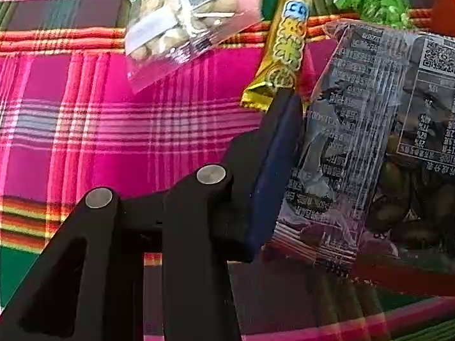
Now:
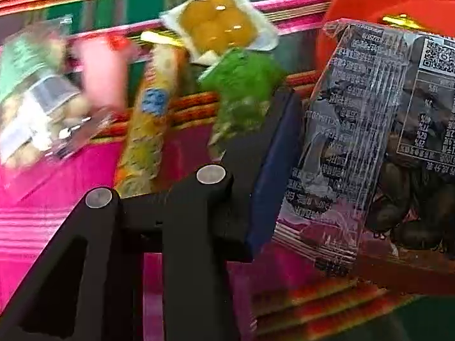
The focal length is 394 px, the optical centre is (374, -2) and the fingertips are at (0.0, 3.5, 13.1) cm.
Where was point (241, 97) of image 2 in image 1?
[387, 5]
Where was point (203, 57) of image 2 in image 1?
out of view
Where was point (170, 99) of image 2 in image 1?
[307, 13]
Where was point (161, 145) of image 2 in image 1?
[302, 46]
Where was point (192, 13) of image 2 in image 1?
out of view
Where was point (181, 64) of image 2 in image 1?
out of view
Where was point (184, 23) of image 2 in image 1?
out of view
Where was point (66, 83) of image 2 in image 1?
out of view
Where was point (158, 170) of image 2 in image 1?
[300, 65]
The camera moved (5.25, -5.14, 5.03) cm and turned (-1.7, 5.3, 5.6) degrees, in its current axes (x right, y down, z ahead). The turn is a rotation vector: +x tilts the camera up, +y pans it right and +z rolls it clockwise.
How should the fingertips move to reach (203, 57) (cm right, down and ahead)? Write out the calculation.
Match in image 1: out of view, so can't triangulate
Depth ≈ 23.1 cm
Right of the camera ≈ -10.8 cm
Down from the camera ≈ 3.8 cm
From the fingertips = (right, down, depth) - fingertips = (-10.8, 3.8, 23.1) - (0.0, 3.5, 13.1) = (-10.8, 0.3, 10.0) cm
Between the fingers? no
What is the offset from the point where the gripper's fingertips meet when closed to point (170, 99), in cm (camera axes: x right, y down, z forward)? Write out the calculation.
Match in image 1: (307, 13)
Lens distortion: too large to triangulate
Depth ≈ 20.2 cm
Right of the camera ≈ -11.8 cm
Down from the camera ≈ 5.9 cm
From the fingertips = (right, down, depth) - fingertips = (-11.8, 5.9, 20.2) - (0.0, 3.5, 13.1) = (-11.8, 2.4, 7.1) cm
Between the fingers? no
